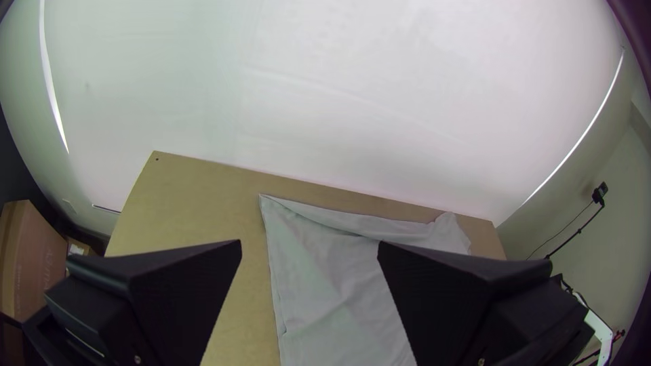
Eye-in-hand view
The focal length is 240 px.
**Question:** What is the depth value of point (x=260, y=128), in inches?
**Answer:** 18.6 inches

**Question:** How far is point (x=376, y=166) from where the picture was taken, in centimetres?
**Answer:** 57.2 centimetres

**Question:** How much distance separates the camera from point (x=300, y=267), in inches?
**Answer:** 16.8 inches

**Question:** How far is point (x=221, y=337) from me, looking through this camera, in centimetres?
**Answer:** 29.8 centimetres

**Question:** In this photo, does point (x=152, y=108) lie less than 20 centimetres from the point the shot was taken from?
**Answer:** No

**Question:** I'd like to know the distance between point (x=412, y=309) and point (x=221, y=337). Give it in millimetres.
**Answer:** 350 millimetres

